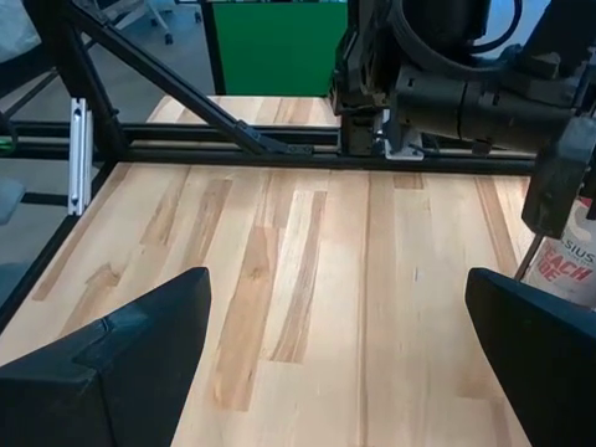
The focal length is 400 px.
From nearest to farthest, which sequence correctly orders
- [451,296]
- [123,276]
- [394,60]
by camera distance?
[394,60] → [451,296] → [123,276]

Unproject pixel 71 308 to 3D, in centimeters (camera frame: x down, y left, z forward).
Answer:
(9.2, 24.6, 44.4)

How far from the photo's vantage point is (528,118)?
23.2cm

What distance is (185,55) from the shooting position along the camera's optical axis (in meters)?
2.708

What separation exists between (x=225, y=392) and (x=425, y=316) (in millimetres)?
207

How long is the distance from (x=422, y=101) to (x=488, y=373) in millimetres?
253

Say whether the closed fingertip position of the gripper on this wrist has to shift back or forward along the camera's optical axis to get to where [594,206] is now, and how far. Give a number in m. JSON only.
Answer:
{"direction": "forward", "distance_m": 0.102}

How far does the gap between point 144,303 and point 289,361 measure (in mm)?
324

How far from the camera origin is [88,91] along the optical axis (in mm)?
530

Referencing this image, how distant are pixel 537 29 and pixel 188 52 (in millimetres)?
2869

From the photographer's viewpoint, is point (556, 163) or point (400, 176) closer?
point (556, 163)

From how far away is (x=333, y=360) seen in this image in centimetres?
38.1

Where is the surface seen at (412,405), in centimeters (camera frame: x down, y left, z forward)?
(15.8, -10.0, 34.7)

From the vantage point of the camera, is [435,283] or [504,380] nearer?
[504,380]

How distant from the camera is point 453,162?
537mm

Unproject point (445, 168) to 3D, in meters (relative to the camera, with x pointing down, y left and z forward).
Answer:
(-0.075, -0.201, 0.541)

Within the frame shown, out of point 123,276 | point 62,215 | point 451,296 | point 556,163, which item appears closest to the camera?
point 556,163

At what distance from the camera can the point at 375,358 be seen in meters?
0.379

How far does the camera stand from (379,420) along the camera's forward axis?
342 mm

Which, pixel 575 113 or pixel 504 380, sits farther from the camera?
pixel 575 113

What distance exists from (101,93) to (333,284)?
396mm

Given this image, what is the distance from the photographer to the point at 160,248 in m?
0.493

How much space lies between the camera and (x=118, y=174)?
0.596 m

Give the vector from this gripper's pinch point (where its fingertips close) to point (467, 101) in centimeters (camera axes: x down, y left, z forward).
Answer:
(-9.5, -9.3, 14.1)

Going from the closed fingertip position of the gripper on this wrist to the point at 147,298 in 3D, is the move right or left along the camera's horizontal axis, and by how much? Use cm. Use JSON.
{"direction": "left", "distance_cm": 4.5}

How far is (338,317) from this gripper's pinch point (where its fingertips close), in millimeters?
313

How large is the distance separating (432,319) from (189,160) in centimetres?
40.1
